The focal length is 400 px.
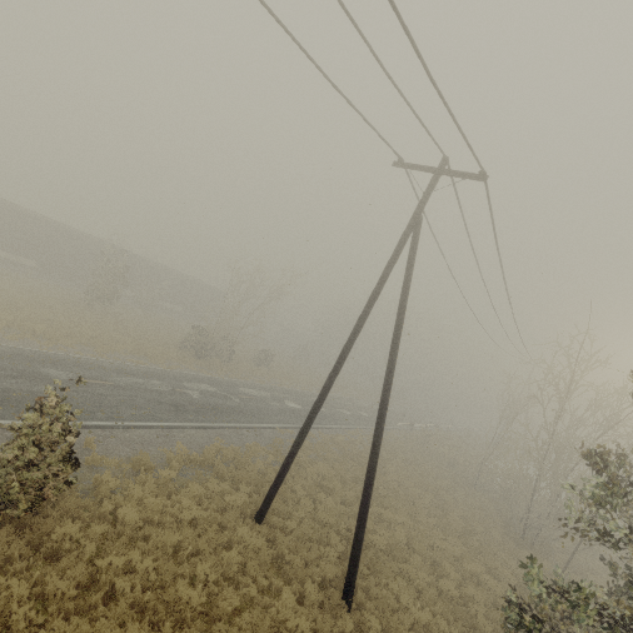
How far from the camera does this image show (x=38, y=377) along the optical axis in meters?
15.1

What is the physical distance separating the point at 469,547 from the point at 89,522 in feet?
52.7

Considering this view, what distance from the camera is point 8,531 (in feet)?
25.5

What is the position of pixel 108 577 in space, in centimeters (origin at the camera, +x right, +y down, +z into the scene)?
(-425, 533, 767)

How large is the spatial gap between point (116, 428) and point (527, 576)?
13300mm

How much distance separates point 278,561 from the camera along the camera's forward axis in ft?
35.4

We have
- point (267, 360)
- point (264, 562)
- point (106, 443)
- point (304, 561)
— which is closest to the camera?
point (264, 562)

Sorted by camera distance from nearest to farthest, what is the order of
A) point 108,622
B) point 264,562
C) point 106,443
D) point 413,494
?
1. point 108,622
2. point 264,562
3. point 106,443
4. point 413,494

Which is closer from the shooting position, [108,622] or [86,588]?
[108,622]

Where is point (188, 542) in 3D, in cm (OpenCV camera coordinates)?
(-327, 578, 972)

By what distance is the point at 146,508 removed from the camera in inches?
412

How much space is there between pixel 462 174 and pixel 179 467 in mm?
12531

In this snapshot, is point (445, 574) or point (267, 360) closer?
point (445, 574)

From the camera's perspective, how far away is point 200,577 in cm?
867

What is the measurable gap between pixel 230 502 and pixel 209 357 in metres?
20.7

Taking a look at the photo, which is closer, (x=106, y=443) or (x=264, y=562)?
(x=264, y=562)

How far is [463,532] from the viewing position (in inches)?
744
